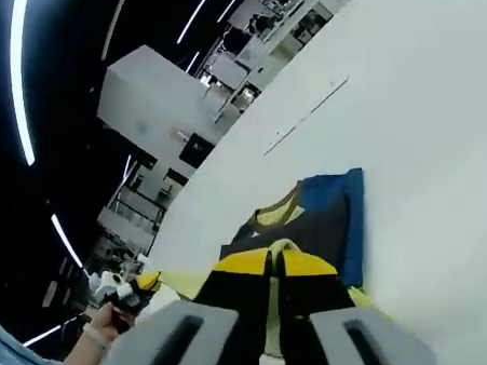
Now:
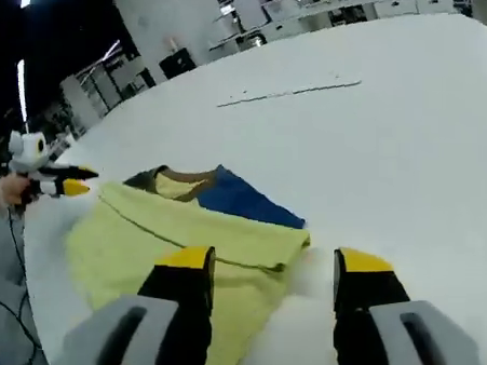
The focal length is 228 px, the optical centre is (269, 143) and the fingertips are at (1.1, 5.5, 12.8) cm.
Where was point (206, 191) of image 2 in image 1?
[302, 198]
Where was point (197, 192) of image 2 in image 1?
[295, 204]
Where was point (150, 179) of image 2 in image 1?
[254, 223]
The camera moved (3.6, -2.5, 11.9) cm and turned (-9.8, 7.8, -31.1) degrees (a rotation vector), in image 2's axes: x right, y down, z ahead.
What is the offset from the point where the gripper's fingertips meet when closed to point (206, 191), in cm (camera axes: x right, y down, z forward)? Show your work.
Match in image 1: (302, 198)
Lens distortion: small
Corrected for the turn = (302, 198) rotated by (9.8, -7.8, 31.1) degrees = (250, 160)
Parallax in x = 250 - 206 = 44 px
Pixels from centre = 250 - 269 = -19 px
Depth = (focal length * move right - pixels from centre * move ahead) / parallax = (228 * 3.6 - (-19) * 11.9) / 44 = (820.8 - (-226.1)) / 44 = 1046.9 / 44 = 23.8 cm
Right of the camera ~ -6.9 cm
Down from the camera ~ 5.3 cm
From the fingertips = (right, down, depth) - fingertips = (-6.9, 5.3, 23.8) - (1.1, 5.5, 12.8) = (-8.0, -0.2, 11.0) cm
If I closed now, would that point be between the fingertips? no
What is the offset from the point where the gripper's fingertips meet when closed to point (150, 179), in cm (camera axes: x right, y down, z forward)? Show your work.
Match in image 1: (254, 223)
Lens distortion: too large to triangulate
Estimated depth ~ 30.6 cm
Right of the camera ~ -17.9 cm
Down from the camera ~ 5.4 cm
From the fingertips = (right, down, depth) - fingertips = (-17.9, 5.4, 30.6) - (1.1, 5.5, 12.8) = (-19.0, -0.1, 17.8) cm
If I closed now, would that point be between the fingertips? no
